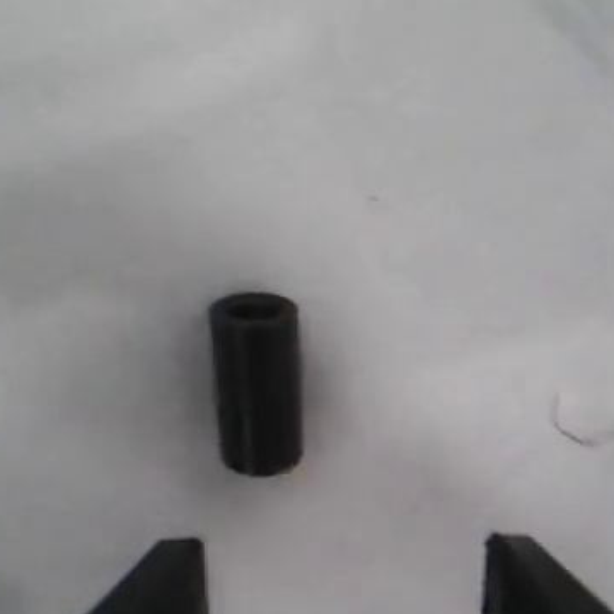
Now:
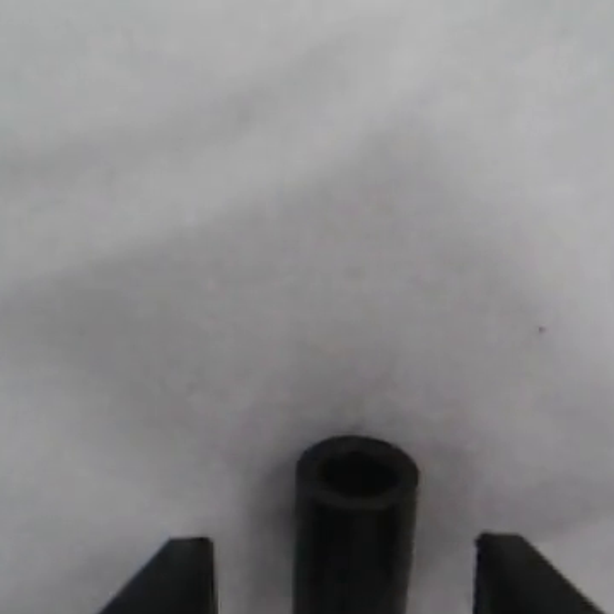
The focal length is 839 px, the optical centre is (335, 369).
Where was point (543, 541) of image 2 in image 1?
[401, 372]
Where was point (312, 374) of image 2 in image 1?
[215, 244]
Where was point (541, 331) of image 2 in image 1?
[378, 202]
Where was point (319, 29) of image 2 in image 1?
out of view
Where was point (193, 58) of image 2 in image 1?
out of view
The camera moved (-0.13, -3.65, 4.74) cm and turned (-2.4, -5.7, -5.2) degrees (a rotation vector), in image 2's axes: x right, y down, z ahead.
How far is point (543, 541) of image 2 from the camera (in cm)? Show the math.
Same point in image 1: (401, 372)
Lens distortion: small
Without the rotation = (401, 372) rotated by (2.4, 5.7, 5.2) degrees = (487, 347)
Shift in y = 347 - 541 = -194 px
Pixels from centre = 347 - 369 = -22 px
Depth = (focal length · move down - pixels from centre · move ahead) / shift = (839 · (-3.65) - (-22) · 4.74) / (-194) = (-3062.35 - (-104.28)) / (-194) = -2958.07 / (-194) = 15.2 cm
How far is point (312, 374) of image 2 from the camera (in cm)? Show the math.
Same point in image 1: (215, 244)
Lens distortion: small
Without the rotation = (215, 244) rotated by (2.4, 5.7, 5.2) degrees = (312, 202)
Shift in y = 202 - 374 = -172 px
Pixels from centre = 202 - 369 = -167 px
Depth = (focal length · move down - pixels from centre · move ahead) / shift = (839 · (-3.65) - (-167) · 4.74) / (-172) = (-3062.35 - (-791.58)) / (-172) = -2270.77 / (-172) = 13.2 cm
